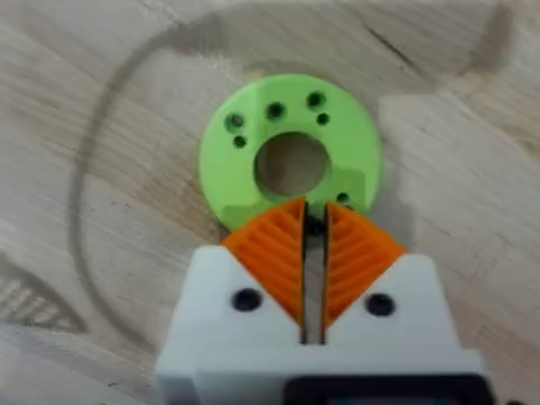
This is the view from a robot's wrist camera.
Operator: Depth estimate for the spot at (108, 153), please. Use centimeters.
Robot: ~21.2 cm.
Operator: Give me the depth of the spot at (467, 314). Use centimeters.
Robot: ~24.5 cm.
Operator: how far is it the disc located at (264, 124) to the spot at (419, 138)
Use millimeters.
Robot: ~83 mm.
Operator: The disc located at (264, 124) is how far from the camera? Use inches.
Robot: ~7.4 in.
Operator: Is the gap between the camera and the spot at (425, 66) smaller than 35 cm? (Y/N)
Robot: Y.
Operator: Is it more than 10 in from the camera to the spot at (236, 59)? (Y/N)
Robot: N.
